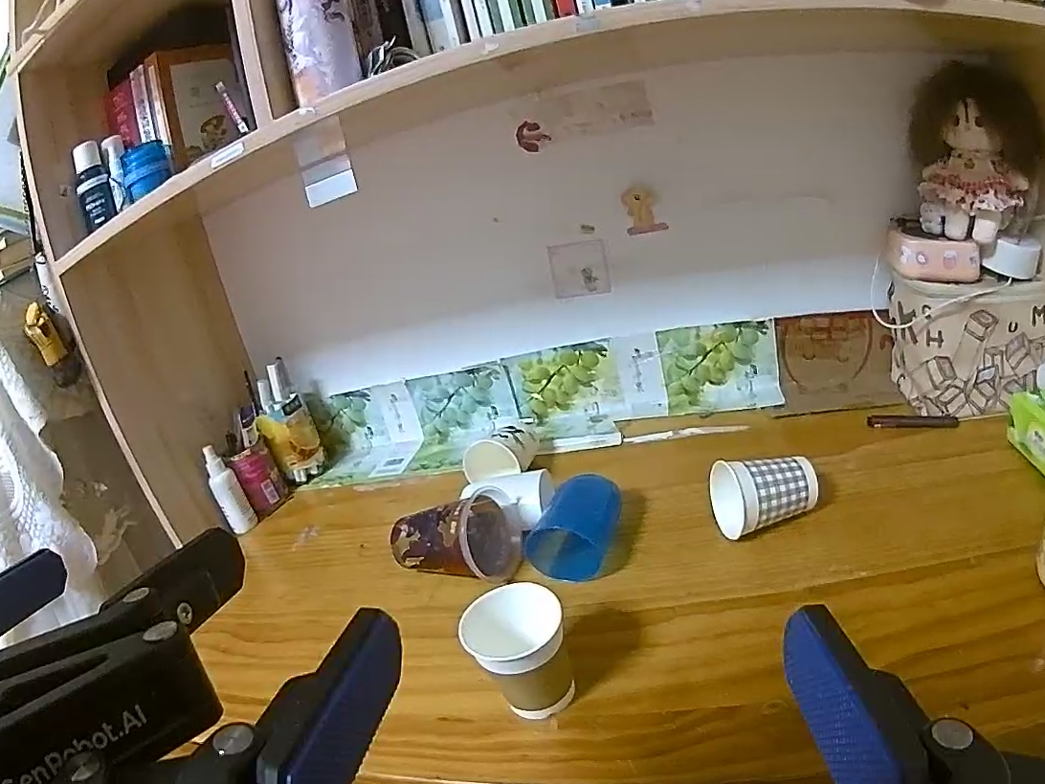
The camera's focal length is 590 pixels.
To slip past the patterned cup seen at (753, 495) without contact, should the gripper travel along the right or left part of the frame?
Left.
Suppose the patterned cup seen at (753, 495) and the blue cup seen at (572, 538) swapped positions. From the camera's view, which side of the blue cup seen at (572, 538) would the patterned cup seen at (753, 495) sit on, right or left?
Left.
